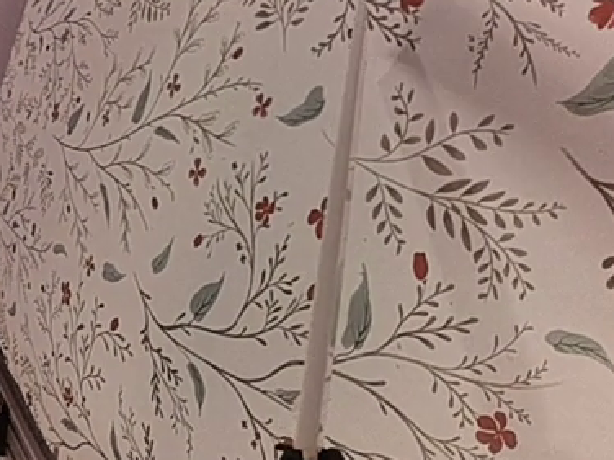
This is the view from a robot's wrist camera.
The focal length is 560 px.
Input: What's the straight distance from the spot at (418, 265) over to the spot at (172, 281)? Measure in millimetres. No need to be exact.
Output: 150 millimeters
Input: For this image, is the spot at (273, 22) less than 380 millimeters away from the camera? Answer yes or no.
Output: yes
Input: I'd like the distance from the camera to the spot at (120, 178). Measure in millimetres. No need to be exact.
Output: 343 millimeters
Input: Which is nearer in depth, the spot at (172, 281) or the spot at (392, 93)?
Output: the spot at (392, 93)
